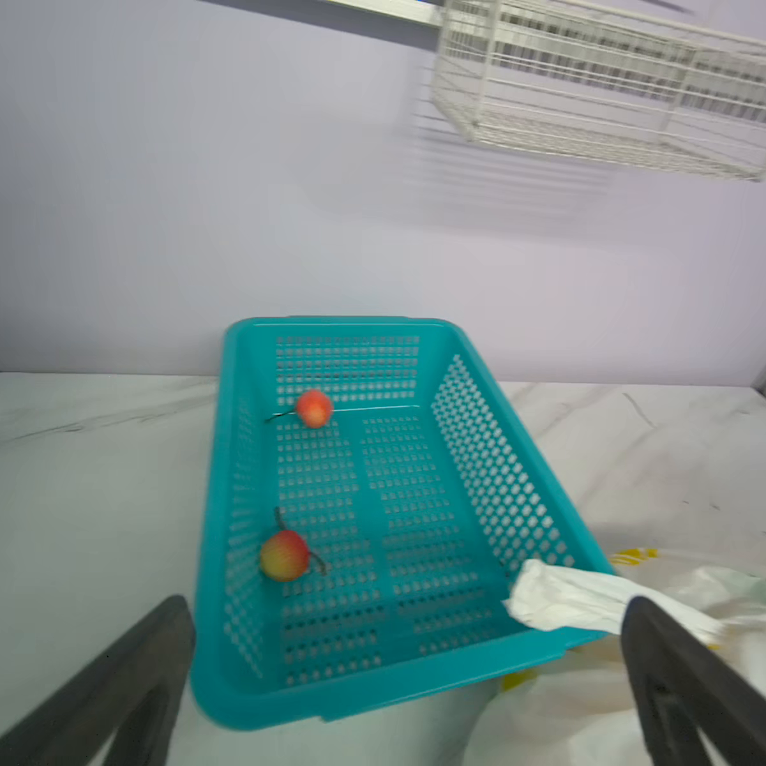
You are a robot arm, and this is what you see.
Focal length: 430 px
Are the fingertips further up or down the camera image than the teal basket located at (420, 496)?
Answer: down
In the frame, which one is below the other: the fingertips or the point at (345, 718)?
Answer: the point at (345, 718)
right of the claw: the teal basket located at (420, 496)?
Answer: yep
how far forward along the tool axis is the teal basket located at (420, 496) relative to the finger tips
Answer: 0.287 m
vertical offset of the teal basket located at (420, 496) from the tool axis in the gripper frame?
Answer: 0.216 m down
